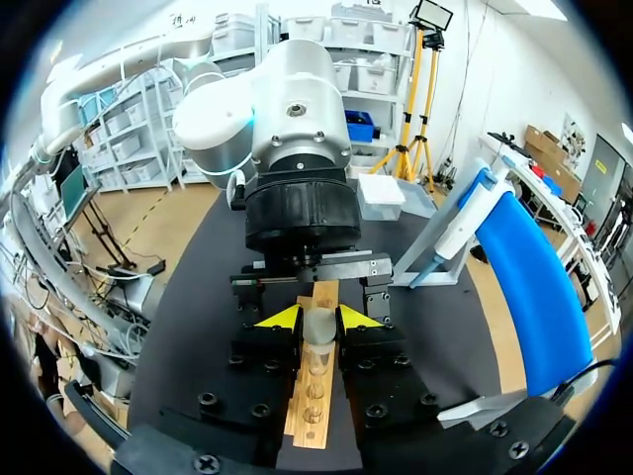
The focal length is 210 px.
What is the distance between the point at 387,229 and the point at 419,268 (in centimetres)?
13.4

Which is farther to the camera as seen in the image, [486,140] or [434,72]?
[486,140]

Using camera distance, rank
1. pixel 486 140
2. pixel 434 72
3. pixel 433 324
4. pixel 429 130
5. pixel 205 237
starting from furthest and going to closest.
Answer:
pixel 429 130, pixel 486 140, pixel 434 72, pixel 205 237, pixel 433 324

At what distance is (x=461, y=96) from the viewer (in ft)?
5.109

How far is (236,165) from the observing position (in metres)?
0.252

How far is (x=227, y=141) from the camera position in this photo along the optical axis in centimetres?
20.3

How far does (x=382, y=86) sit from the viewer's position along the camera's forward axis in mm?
1268

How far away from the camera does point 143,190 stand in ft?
7.067

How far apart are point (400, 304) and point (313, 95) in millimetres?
360

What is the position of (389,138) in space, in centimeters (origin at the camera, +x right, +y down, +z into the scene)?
(62.0, -84.5, 169.4)

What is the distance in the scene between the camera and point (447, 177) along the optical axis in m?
2.243

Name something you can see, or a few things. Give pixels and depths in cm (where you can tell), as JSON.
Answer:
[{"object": "stopper", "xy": [316, 328]}, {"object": "rack", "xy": [312, 395], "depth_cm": 18.1}, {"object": "white pipette", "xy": [460, 233], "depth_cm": 20.1}]

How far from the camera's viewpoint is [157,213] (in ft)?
5.807

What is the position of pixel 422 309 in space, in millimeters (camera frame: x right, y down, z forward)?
(193, 148, 343)

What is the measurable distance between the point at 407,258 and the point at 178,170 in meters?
2.568

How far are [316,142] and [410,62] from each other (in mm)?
1670

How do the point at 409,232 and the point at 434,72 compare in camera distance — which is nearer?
the point at 409,232

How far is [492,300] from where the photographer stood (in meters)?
1.122
